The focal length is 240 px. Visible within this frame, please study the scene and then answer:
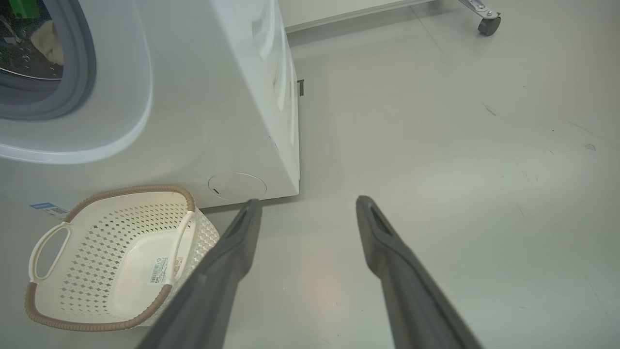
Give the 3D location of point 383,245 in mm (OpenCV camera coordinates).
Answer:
(23, 24, 76)

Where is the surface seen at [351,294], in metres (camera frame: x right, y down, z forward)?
(0.069, 0.205, 0.395)

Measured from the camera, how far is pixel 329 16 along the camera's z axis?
2.447ft

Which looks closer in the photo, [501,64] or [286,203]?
[286,203]

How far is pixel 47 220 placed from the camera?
23.72 inches

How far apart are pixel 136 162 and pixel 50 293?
0.925 ft

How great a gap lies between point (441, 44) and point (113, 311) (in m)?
1.065

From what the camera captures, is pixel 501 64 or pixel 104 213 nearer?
pixel 104 213

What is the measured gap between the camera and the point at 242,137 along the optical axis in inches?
13.75

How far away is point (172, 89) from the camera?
276 mm

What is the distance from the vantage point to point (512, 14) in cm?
73.1

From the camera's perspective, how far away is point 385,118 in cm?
60.2

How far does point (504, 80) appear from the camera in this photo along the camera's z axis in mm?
595

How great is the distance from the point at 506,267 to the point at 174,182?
584 millimetres

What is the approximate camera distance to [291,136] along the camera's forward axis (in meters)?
0.496

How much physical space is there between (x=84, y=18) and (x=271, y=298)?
455 millimetres

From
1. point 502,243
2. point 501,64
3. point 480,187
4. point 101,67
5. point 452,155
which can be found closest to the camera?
point 101,67
